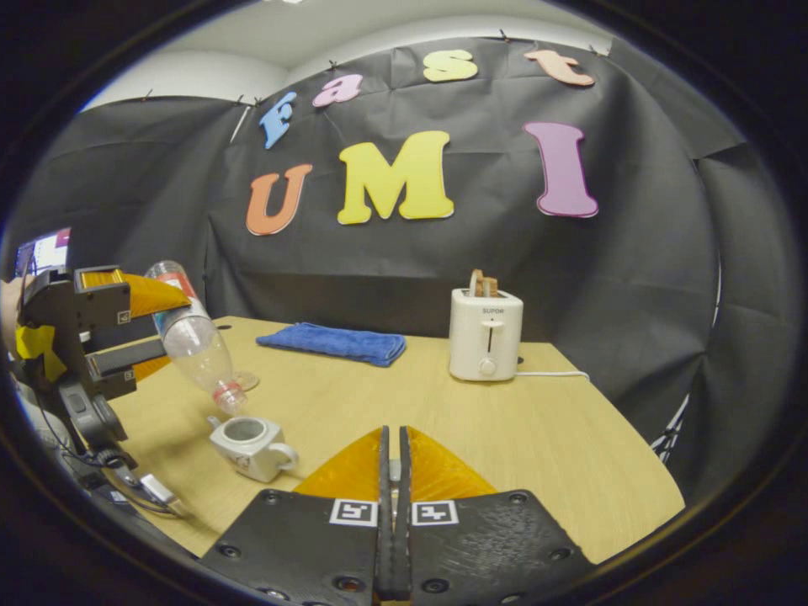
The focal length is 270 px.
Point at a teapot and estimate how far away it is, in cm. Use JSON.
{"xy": [247, 445], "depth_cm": 17.6}
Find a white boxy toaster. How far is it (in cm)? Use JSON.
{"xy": [485, 333], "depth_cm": 42.8}
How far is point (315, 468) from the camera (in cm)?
22.6
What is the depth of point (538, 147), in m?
0.47
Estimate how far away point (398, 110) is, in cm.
64.6
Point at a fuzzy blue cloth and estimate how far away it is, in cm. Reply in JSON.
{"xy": [332, 342], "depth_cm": 61.6}
